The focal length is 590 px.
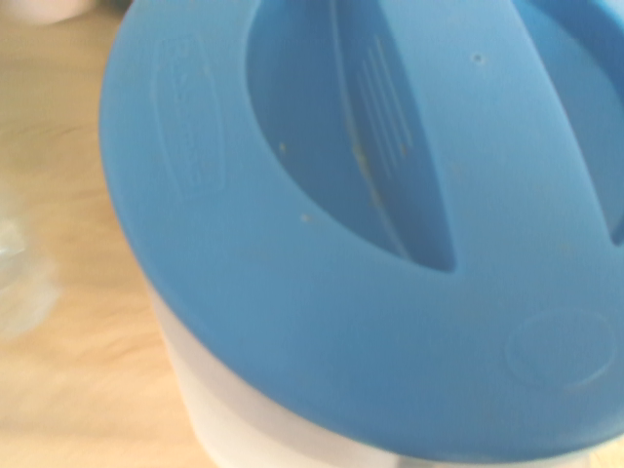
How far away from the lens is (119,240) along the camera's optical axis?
46.2 cm

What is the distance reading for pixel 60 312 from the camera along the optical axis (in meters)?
0.44

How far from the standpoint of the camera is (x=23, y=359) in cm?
42.7

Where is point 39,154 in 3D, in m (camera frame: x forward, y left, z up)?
(0.466, 0.214, 0.058)

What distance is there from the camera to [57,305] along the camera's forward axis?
44.1 centimetres

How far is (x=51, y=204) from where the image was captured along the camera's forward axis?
1.504 feet

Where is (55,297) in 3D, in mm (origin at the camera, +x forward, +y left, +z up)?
(442, 191, -51)

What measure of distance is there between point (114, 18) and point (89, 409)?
1.060 ft

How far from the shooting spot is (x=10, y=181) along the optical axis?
45.6cm

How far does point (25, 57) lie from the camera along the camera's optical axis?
0.48 metres

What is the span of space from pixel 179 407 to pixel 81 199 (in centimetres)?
17.7

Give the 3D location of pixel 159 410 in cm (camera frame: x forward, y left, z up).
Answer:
(43.6, 11.3, -13.4)

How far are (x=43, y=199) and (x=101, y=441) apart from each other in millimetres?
186

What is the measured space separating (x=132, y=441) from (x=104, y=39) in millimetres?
326

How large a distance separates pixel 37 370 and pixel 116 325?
0.06 meters

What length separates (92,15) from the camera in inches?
20.02

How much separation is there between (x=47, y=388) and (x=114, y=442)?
2.41 inches

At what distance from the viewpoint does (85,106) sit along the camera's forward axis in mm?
485
